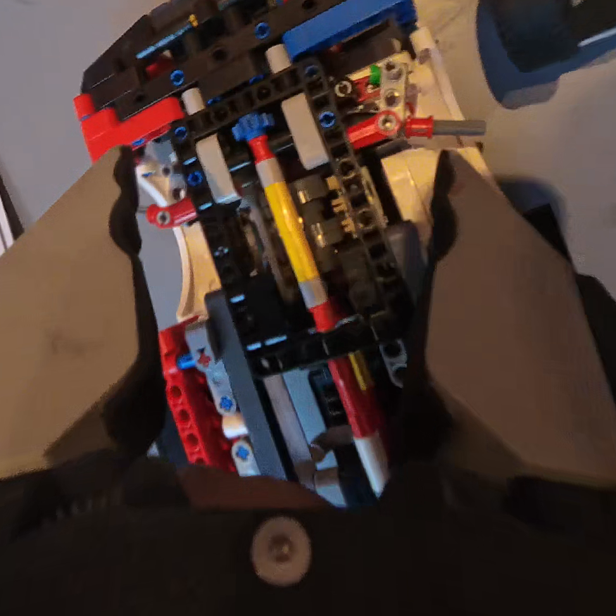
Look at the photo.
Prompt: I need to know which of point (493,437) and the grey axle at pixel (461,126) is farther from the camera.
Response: grey axle at pixel (461,126)

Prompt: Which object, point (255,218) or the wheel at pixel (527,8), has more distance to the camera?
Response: point (255,218)

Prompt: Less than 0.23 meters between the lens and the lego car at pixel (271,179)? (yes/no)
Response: Yes.

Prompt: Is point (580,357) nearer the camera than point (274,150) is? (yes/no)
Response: Yes.

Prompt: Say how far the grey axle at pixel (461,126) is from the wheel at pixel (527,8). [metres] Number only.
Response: 0.042

